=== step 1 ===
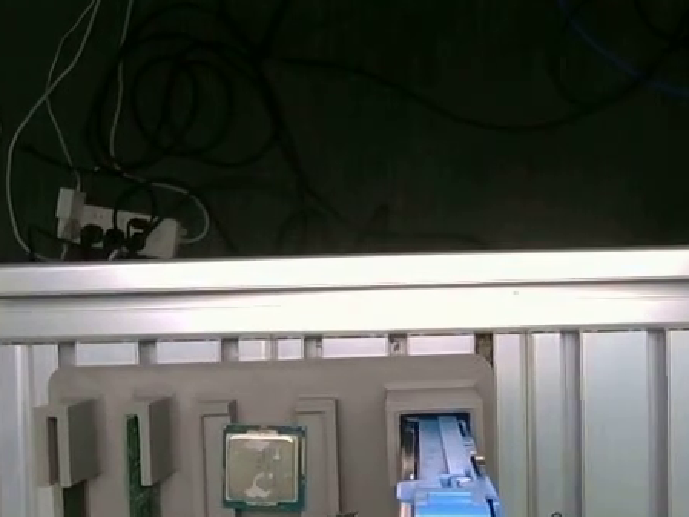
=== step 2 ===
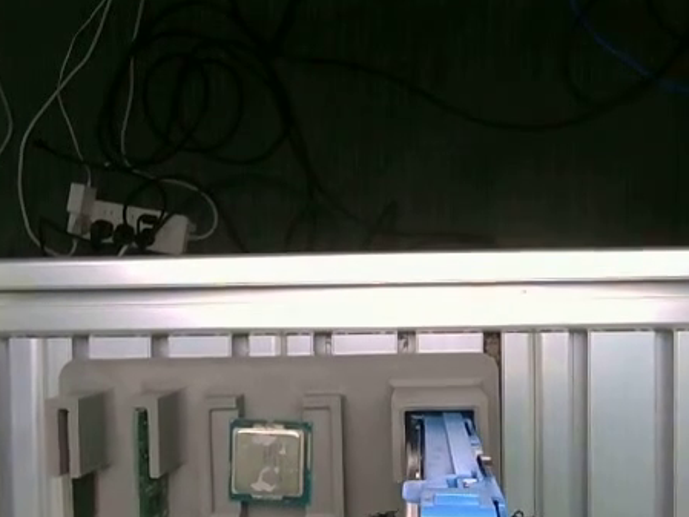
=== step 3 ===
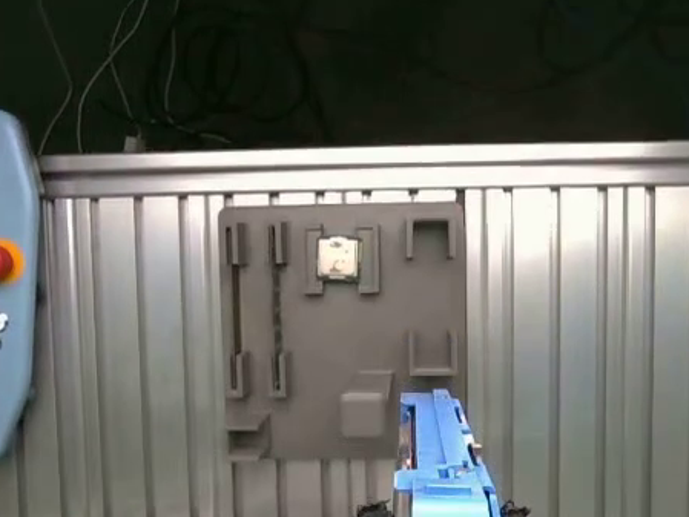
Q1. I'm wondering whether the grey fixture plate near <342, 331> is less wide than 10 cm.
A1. no

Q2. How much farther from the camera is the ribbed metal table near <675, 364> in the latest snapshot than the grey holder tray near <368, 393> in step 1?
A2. 23.8 cm

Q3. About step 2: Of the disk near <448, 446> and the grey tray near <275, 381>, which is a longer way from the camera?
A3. the grey tray

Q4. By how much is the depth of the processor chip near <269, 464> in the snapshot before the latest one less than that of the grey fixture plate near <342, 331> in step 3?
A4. 24.7 cm

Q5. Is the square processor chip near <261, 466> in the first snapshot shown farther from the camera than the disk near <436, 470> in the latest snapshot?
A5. yes

